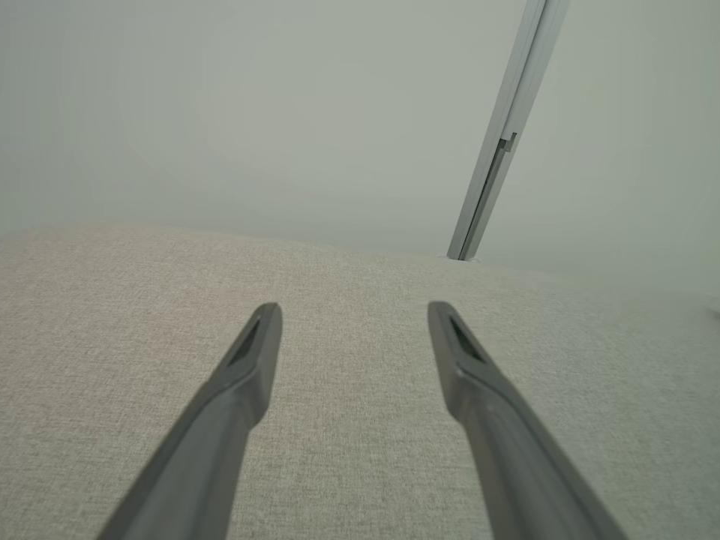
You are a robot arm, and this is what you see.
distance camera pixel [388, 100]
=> 62.1 cm
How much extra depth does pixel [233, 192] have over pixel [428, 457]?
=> 46.7 cm
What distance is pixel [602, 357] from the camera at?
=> 32.3 cm
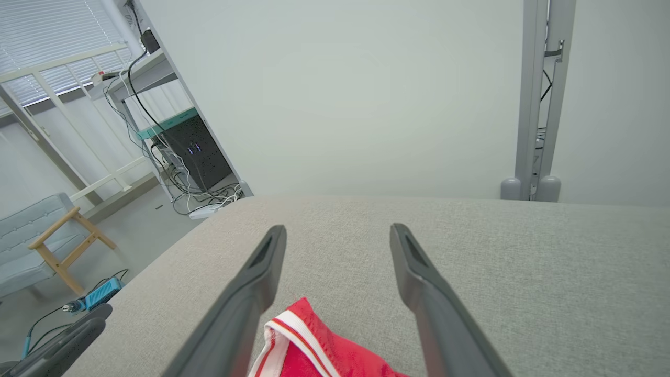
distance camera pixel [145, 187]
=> 203.9 cm
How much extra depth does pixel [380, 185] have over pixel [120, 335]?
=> 39.6 cm
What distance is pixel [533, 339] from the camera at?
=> 19.2 cm
